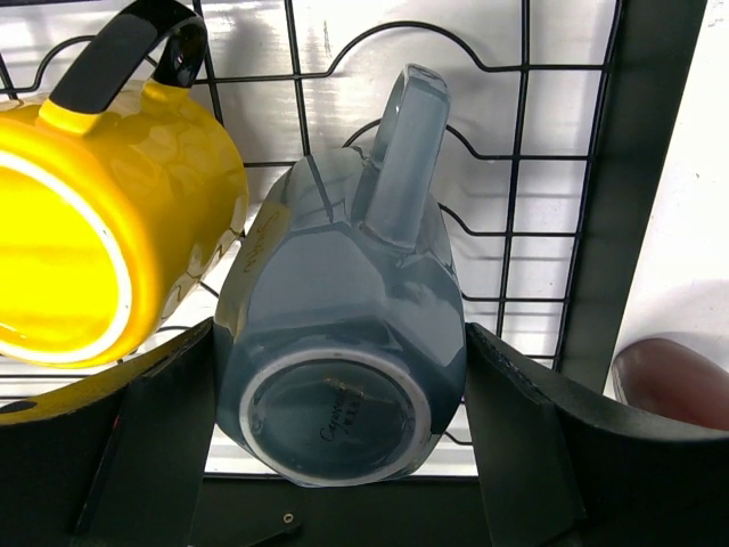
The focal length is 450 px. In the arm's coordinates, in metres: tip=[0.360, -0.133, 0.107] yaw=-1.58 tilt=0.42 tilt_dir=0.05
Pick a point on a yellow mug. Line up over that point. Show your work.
Yellow mug: pixel (125, 188)
Going straight down, the gripper lands at: (345, 329)
Gap right in the image ≈ -0.060 m
Gap up in the image ≈ 0.048 m
Image right, in the arm's axes = (cos(yaw), sin(yaw)) = (cos(-1.58), sin(-1.58)) = (-0.009, -1.000)
Image up, in the arm's axes = (-sin(yaw), cos(yaw)) = (1.000, -0.009)
Move = gap right · image right + gap up · image up = -0.060 · (-0.009, -1.000) + 0.048 · (1.000, -0.009) = (0.049, 0.060) m
Goal = tip + move = (0.360, -0.133) + (0.049, 0.060) = (0.409, -0.073) m
Distance to move = √(0.049² + 0.060²) = 0.077 m
Lined up to begin with (within 0.02 m)? 0.077 ≥ 0.02, so no
